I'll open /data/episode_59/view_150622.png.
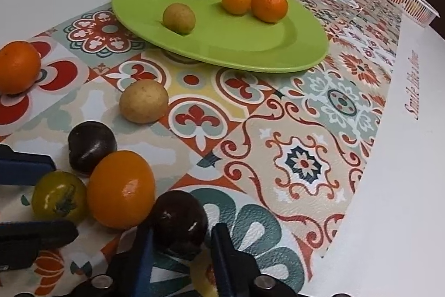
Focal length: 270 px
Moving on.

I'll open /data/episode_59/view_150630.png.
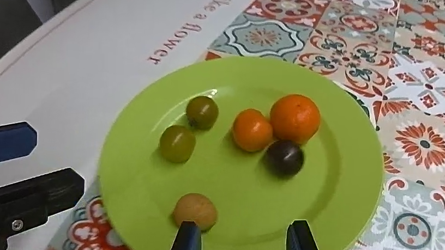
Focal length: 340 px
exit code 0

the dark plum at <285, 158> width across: 1 in
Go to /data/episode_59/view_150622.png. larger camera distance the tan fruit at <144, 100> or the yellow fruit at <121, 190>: the tan fruit
